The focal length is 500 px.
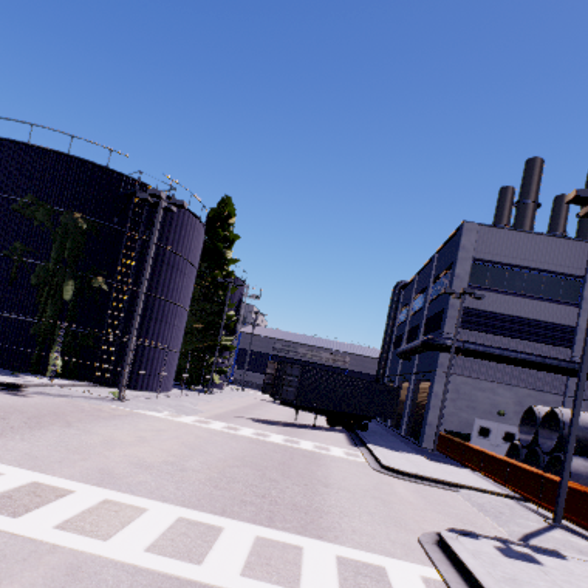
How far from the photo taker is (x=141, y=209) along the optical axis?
29.6 m

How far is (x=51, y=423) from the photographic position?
14352 millimetres

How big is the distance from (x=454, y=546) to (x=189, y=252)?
91.3ft

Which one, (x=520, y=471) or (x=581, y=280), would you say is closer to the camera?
(x=520, y=471)

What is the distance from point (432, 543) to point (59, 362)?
70.0 feet

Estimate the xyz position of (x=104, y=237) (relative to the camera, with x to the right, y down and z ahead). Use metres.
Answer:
(-10.81, -3.07, 27.98)

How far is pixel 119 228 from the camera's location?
2857 centimetres

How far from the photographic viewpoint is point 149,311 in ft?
99.4

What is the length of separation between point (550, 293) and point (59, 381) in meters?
30.2

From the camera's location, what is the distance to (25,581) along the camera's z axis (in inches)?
197

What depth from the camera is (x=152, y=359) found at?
3089cm

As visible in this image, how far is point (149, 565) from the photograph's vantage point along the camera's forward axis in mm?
6062

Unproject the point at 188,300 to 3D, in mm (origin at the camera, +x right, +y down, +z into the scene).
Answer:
(-7674, 654, 35228)

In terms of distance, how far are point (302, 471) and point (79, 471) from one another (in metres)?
7.45

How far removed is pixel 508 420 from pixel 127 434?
1002 inches

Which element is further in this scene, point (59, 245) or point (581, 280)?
point (581, 280)

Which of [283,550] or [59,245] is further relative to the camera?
[59,245]

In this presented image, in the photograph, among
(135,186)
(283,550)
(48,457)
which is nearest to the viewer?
(283,550)

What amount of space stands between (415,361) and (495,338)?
866 cm

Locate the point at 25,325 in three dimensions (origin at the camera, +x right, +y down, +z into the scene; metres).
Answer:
(-14.42, 1.77, 25.64)

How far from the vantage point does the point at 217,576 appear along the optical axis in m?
6.19

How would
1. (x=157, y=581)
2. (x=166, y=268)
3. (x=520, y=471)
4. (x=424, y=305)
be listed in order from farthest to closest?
1. (x=424, y=305)
2. (x=166, y=268)
3. (x=520, y=471)
4. (x=157, y=581)

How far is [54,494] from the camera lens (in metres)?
8.02
